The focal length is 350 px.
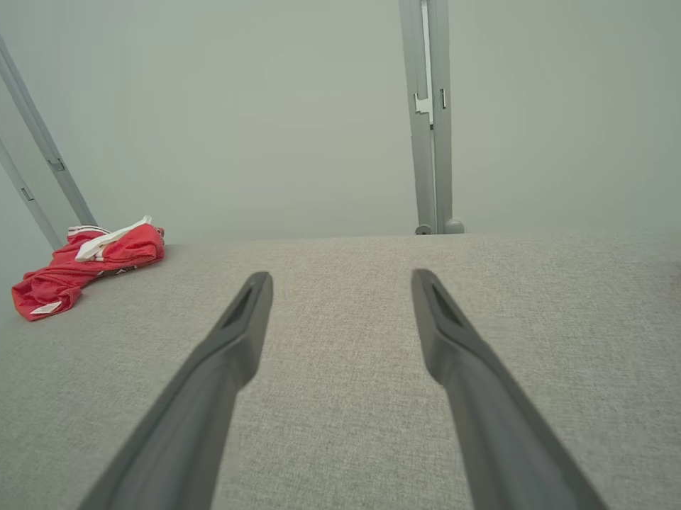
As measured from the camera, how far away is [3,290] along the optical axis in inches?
28.33

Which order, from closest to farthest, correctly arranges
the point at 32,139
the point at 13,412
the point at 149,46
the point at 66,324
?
the point at 13,412
the point at 66,324
the point at 149,46
the point at 32,139

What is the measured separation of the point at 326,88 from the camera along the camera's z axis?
1.916 ft

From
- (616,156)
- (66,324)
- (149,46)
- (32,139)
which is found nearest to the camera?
(66,324)

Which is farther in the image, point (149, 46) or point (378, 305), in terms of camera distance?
point (149, 46)

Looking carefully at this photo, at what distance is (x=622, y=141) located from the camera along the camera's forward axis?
0.495 metres

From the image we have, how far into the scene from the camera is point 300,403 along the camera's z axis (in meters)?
0.240

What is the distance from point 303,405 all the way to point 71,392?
216 millimetres

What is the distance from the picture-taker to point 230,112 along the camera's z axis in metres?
0.658

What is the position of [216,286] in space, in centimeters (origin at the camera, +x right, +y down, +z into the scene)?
(-14.5, 3.7, 40.2)

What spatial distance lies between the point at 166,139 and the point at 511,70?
0.662m

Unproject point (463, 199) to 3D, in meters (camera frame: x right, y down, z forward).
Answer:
(0.204, -0.093, 0.588)

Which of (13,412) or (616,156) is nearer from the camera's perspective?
(13,412)

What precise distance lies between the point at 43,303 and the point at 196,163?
0.406 meters

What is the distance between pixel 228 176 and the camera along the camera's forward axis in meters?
0.723

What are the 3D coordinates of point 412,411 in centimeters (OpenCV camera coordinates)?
(4.5, 9.8, 22.1)

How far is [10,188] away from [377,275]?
0.892 metres

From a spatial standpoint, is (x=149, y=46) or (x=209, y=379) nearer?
(x=209, y=379)

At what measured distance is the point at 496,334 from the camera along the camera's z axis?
0.262 metres

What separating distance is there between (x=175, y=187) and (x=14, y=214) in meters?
0.372

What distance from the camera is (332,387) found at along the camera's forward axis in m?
0.246

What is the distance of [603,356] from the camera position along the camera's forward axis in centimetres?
23.2

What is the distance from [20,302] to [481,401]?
0.565 metres
